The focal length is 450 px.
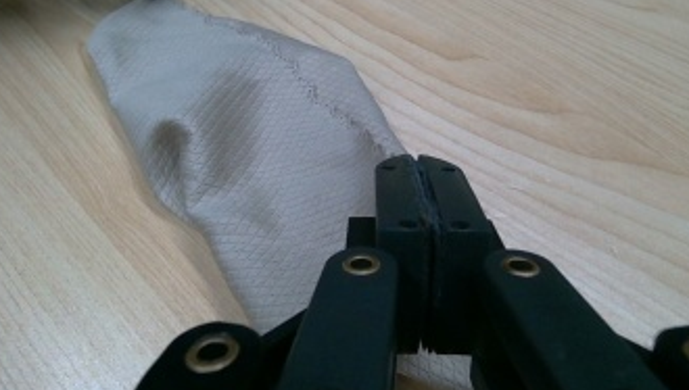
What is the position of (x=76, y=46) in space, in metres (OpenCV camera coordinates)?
(-0.134, -0.075, 0.234)

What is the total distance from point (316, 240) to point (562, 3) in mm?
192

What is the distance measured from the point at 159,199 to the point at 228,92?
51 mm

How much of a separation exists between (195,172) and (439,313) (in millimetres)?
127

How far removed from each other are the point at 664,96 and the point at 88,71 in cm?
27.4

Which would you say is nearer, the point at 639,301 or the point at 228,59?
the point at 639,301

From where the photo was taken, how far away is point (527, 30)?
0.743 ft

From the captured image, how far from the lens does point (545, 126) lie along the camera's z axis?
0.636 feet

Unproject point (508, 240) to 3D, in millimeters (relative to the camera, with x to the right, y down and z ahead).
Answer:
(62, 17, 167)

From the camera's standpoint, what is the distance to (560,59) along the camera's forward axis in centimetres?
21.5

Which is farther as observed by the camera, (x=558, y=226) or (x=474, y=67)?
(x=474, y=67)

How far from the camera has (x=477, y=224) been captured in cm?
8.3

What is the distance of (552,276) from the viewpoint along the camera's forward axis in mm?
71

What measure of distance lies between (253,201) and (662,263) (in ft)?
0.51

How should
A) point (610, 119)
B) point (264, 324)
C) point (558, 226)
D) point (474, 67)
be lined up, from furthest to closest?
point (474, 67) → point (610, 119) → point (558, 226) → point (264, 324)

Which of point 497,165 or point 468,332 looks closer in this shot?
point 468,332

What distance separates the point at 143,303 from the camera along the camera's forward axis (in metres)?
0.16

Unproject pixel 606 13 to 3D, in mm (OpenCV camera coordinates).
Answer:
(142, -98, 231)

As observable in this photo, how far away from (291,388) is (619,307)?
0.14 metres

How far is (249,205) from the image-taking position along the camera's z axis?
17.7 centimetres

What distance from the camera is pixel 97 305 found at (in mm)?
164

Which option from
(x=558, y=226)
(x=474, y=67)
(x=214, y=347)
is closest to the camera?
(x=214, y=347)

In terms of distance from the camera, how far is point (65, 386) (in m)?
0.15
